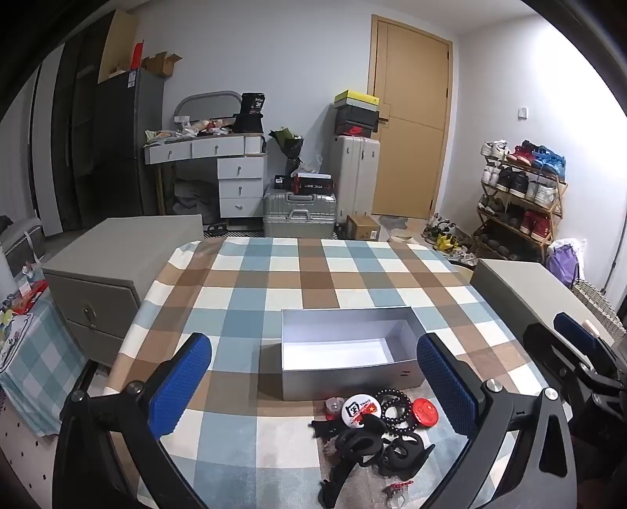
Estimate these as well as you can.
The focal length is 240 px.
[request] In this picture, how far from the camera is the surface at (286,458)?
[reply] Somewhere near 0.186 m.
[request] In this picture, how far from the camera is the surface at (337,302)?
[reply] Somewhere near 0.420 m.
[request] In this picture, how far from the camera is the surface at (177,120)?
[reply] Somewhere near 1.347 m.
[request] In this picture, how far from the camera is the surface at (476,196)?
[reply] Somewhere near 1.734 m.
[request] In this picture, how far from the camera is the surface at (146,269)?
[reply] Somewhere near 0.384 m.
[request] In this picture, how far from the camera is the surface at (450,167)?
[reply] Somewhere near 2.056 m.
